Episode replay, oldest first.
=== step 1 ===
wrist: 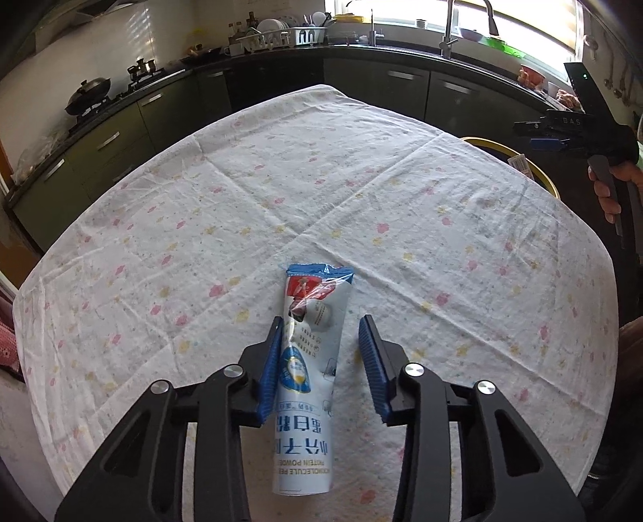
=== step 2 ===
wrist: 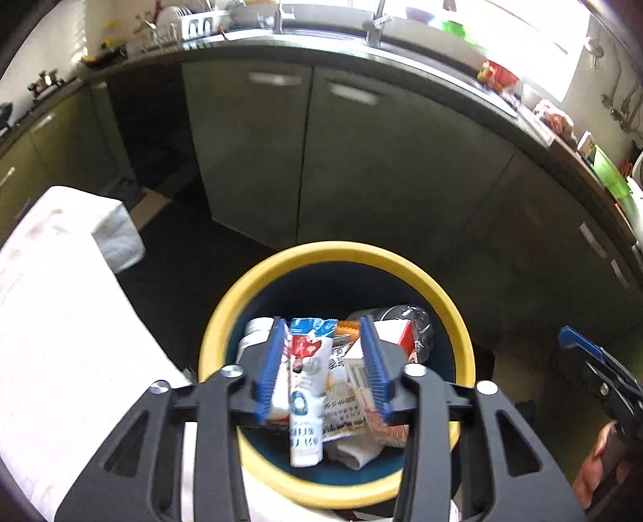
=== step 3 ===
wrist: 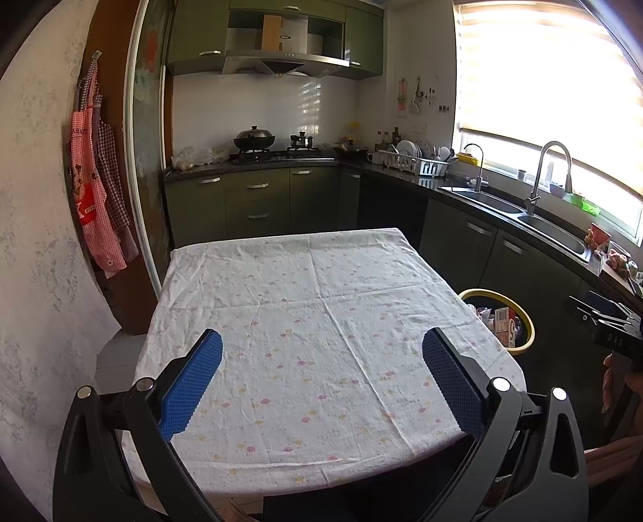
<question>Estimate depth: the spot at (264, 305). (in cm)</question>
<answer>42.1cm</answer>
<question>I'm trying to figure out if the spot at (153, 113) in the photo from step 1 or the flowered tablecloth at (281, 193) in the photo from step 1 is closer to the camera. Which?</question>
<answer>The flowered tablecloth at (281, 193) in the photo from step 1</answer>
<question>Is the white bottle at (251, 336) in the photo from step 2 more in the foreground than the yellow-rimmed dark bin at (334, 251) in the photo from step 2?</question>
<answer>Yes</answer>
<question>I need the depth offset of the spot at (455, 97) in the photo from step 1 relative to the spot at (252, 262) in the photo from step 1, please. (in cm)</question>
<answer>39.5cm</answer>
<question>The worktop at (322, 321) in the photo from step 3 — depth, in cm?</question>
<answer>39.2cm</answer>
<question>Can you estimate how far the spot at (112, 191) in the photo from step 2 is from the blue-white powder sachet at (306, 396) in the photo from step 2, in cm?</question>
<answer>159.8cm</answer>
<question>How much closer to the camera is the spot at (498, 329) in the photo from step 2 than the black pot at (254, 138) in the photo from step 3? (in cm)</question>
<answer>87.0cm</answer>
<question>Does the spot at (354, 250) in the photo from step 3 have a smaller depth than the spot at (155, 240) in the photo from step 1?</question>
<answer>No</answer>
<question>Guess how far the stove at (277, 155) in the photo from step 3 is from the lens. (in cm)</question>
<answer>173.5cm</answer>
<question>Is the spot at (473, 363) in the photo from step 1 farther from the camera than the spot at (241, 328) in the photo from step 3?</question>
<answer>No</answer>
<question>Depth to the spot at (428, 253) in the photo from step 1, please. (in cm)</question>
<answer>15.6cm</answer>
